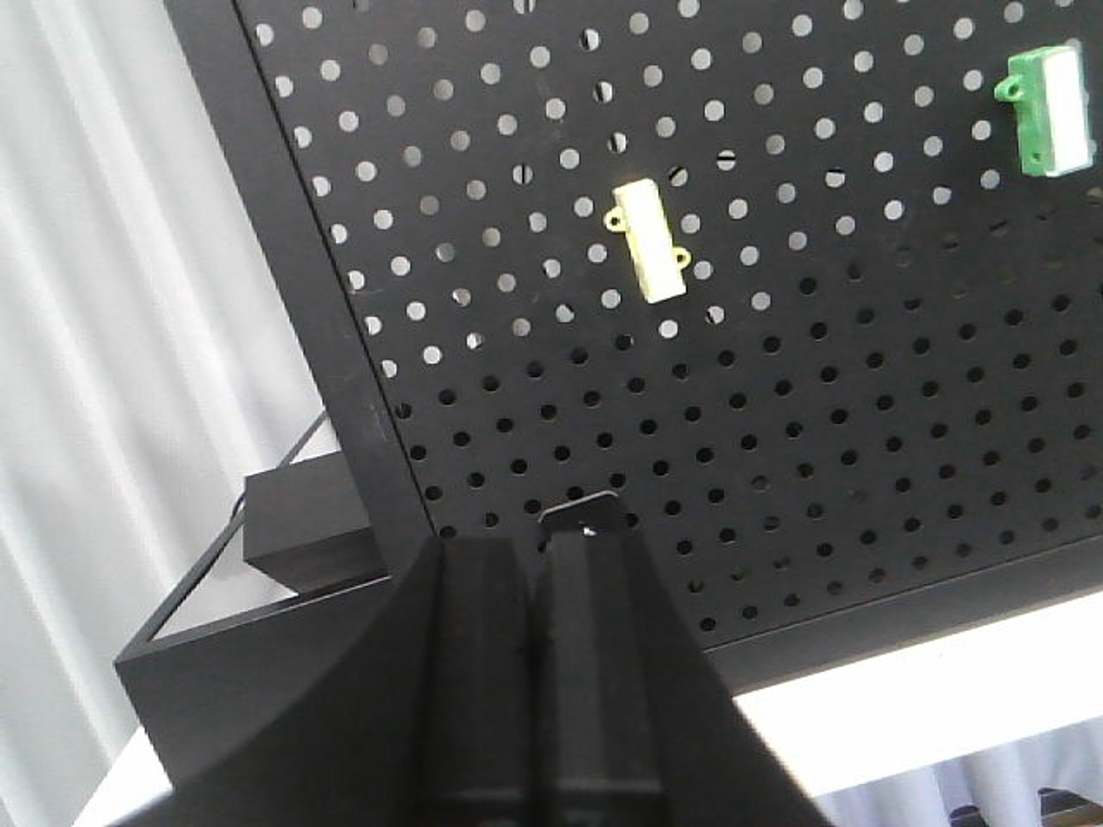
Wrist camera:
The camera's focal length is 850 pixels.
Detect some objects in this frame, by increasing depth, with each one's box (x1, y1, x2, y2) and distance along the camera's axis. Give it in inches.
1. black pegboard: [236, 0, 1103, 646], 10.8 in
2. black box: [245, 453, 386, 593], 13.5 in

